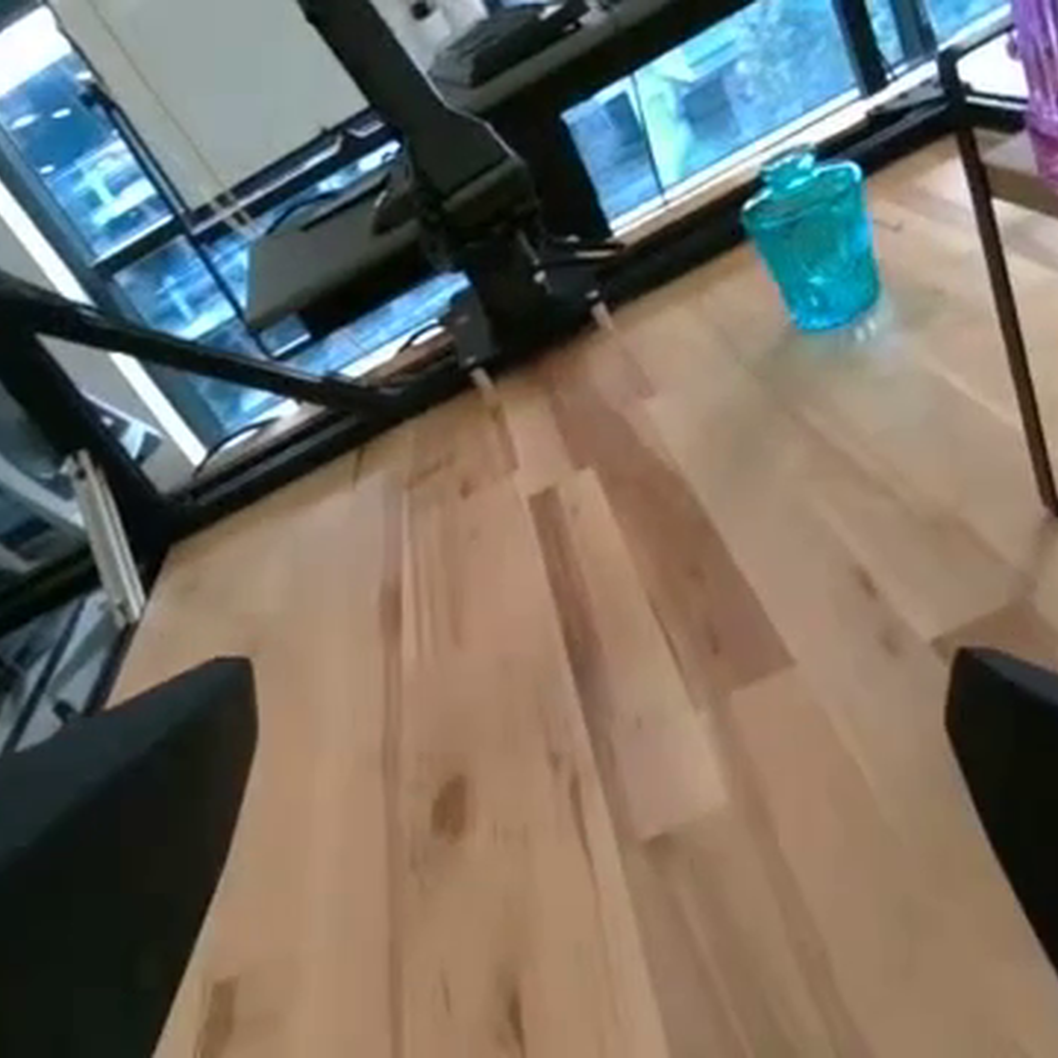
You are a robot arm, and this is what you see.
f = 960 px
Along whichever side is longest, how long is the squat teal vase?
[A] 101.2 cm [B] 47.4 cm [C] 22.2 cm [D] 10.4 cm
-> D
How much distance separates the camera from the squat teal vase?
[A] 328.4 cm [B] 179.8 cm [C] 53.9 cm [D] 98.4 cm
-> C
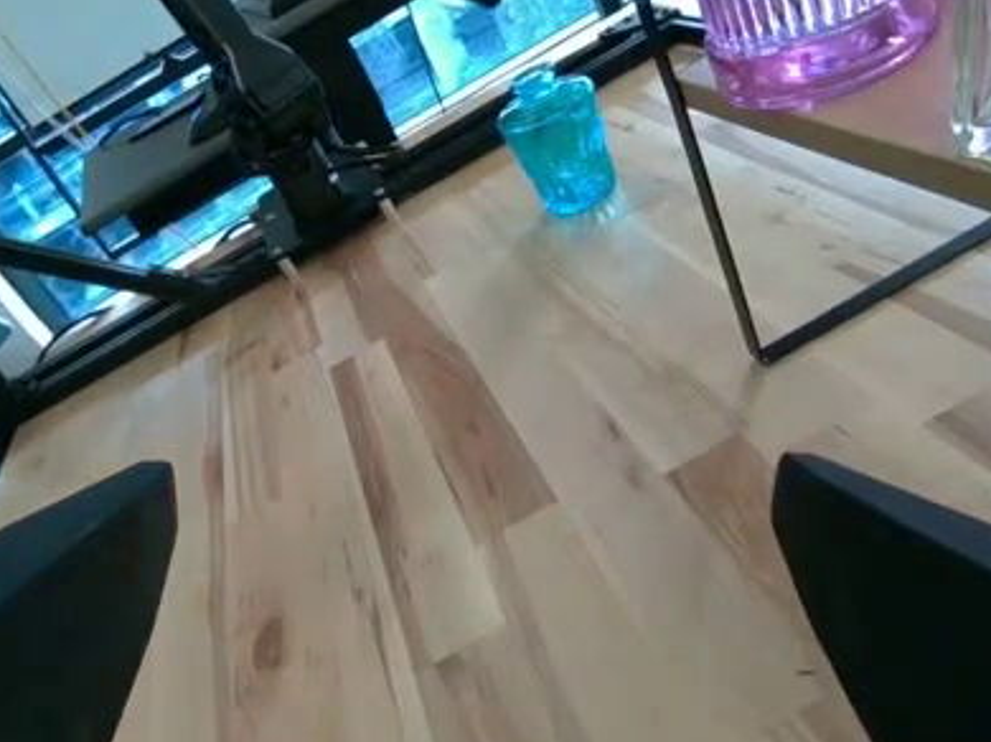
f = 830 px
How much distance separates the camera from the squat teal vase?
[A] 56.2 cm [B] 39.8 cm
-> A
